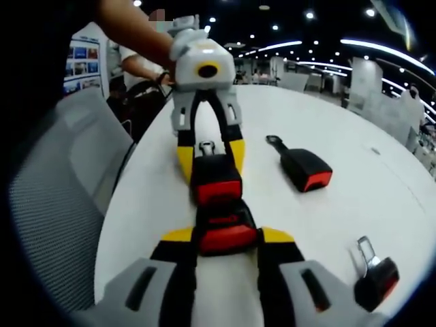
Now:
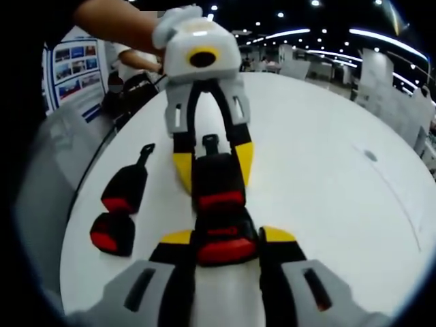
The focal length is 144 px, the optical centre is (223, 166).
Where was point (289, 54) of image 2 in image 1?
[280, 66]
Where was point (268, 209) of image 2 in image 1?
[336, 182]
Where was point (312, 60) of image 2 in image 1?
[302, 72]
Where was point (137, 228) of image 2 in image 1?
hidden
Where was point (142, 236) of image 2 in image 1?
[258, 219]
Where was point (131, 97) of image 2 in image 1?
[136, 103]
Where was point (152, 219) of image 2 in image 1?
[260, 202]
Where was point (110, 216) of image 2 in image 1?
[225, 203]
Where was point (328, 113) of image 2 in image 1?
[336, 120]
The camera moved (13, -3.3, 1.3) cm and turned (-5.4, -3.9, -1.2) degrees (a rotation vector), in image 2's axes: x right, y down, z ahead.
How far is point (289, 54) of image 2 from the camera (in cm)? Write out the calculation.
In image 1: (280, 66)
Lens distortion: too large to triangulate
Estimated depth ≈ 406.9 cm
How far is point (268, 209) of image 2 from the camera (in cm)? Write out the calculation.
In image 1: (336, 182)
Lens distortion: too large to triangulate
Estimated depth ≈ 14.0 cm
